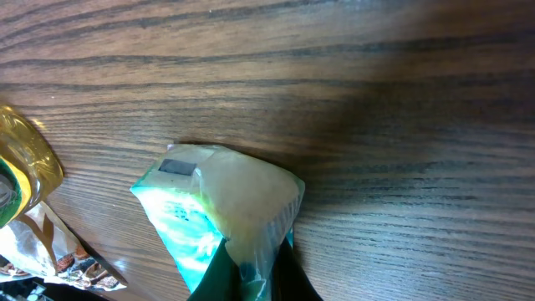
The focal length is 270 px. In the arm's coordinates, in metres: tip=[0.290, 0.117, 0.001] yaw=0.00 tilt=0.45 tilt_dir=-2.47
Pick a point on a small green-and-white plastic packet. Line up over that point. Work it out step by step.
Small green-and-white plastic packet: pixel (221, 205)
Going straight down, the gripper lands at: (276, 221)
Offset right in the picture ≈ -0.011 m
Offset up in the picture ≈ 0.026 m
Picture right, in the arm's axes = (cos(yaw), sin(yaw)) = (cos(0.00), sin(0.00)) = (1.000, 0.000)
Picture up, in the arm's axes = (-sin(yaw), cos(yaw)) = (0.000, 1.000)
Move = offset right × picture right + offset up × picture up = -0.011 × (1.000, 0.000) + 0.026 × (0.000, 1.000) = (-0.011, 0.026) m
Target = tip + move = (0.290, 0.117) + (-0.011, 0.026) = (0.279, 0.143) m
Length of the move = √((-0.011)² + 0.026²) = 0.028 m
Lined up already (within 0.02 m)? 0.028 ≥ 0.02, so no
